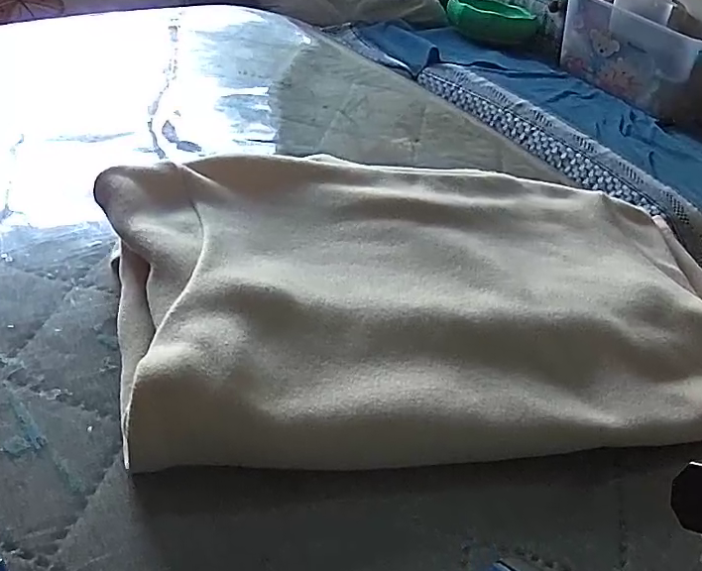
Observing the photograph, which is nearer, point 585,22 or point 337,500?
point 337,500

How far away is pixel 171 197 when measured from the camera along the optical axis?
0.253m

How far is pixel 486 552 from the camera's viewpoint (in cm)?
18.2

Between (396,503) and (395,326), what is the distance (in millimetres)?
54

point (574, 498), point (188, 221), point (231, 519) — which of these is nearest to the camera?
point (231, 519)

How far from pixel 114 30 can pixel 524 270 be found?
43.1cm

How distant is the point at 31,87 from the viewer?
428 mm

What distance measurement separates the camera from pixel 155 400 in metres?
0.176

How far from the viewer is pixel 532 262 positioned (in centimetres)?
27.1

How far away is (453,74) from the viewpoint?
5.468 feet

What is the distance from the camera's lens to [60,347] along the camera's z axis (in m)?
0.223

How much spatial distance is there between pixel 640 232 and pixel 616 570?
183mm

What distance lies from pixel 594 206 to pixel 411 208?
0.317 ft

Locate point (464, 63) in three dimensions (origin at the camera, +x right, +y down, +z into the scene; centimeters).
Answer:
(28.6, -54.4, 174.3)

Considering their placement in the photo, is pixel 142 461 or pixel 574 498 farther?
pixel 574 498

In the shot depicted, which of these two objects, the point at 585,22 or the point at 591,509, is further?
the point at 585,22

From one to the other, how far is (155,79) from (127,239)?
26.7 centimetres

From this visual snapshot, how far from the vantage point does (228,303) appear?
0.684 ft

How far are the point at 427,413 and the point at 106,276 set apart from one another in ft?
0.444

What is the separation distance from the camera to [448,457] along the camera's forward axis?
0.661ft

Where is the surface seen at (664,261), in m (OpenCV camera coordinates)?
(0.139, -0.014, 0.307)

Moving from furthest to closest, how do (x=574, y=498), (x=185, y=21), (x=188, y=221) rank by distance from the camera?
1. (x=185, y=21)
2. (x=188, y=221)
3. (x=574, y=498)

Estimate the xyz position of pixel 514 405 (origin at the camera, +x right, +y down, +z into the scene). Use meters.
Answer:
(0.048, 0.034, 0.210)
